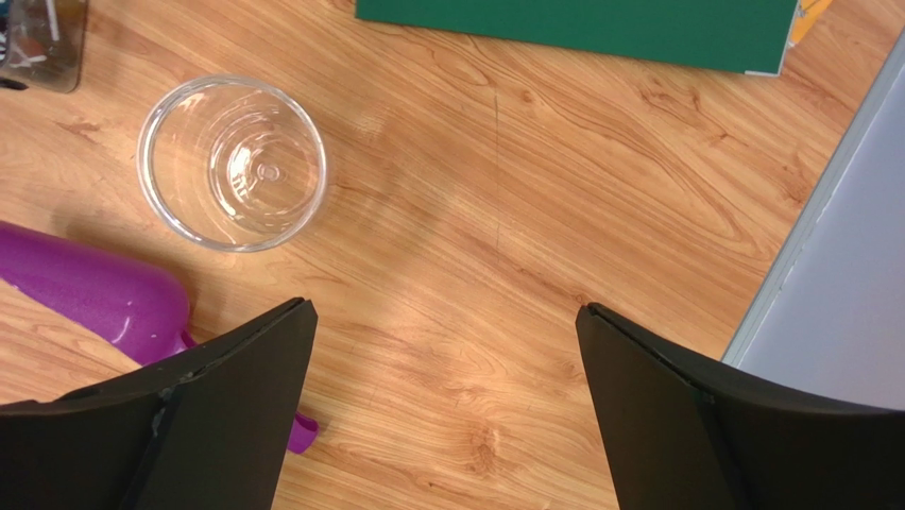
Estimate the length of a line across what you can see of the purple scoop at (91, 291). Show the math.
Physical span ≈ 4.1 cm
Edges: (74, 321), (114, 255)
Apparent span = √((114 - 74)² + (321 - 255)²) = 77 px
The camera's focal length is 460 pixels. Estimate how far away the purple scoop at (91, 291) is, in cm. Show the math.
Depth = focal length · physical span / apparent span = 460 · 4.1 / 77 = 24.5 cm
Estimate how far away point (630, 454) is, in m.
0.10
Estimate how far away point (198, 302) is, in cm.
31.1
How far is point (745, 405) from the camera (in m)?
0.06
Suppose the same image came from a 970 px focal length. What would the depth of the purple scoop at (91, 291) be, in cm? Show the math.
Depth = focal length · physical span / apparent span = 970 · 4.1 / 77 = 51.6 cm
